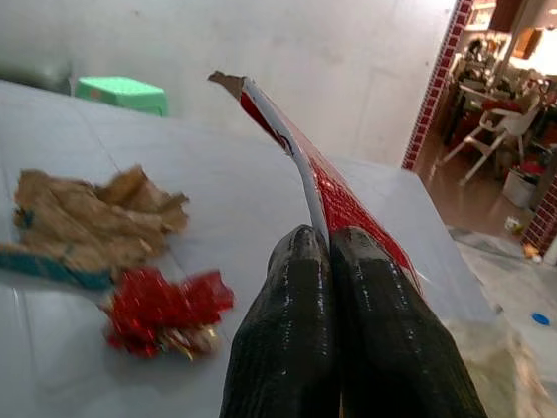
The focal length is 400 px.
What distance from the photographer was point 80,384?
0.21m

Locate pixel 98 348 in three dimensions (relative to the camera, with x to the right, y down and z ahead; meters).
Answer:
(-0.104, 0.081, 0.235)

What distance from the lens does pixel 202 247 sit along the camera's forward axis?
0.36 meters

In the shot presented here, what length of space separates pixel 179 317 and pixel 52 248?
0.13 m

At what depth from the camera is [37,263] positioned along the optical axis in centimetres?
28.2

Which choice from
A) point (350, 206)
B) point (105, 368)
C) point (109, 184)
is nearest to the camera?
point (350, 206)

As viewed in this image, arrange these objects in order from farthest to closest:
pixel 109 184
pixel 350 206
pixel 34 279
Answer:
pixel 109 184
pixel 34 279
pixel 350 206

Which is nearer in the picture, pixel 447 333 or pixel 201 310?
pixel 447 333

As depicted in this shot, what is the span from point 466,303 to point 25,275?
0.35 meters

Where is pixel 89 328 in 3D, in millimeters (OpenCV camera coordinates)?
(-115, 73, 247)

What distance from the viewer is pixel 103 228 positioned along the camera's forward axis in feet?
1.05

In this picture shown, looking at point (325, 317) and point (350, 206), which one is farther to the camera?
point (350, 206)

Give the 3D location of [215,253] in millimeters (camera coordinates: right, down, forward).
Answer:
(-55, 38, 352)

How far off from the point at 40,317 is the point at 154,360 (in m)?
0.08

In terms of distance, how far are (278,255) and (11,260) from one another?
273 millimetres

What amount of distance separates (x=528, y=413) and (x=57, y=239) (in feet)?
1.05

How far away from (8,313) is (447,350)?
26.8 centimetres

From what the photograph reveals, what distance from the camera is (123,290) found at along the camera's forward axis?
23.0 cm

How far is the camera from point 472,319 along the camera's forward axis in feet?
1.09

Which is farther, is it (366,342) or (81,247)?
(81,247)

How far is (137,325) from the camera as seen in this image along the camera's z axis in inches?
8.87

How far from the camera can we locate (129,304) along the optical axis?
0.745 ft

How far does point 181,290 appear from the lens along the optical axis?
24.3 cm
